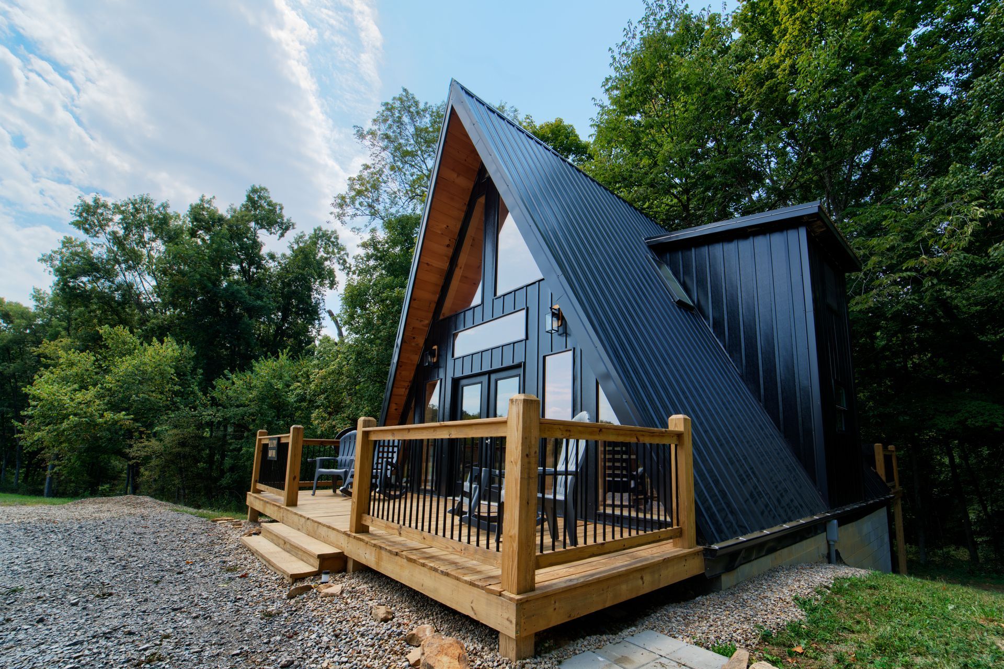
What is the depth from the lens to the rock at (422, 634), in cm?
272.7
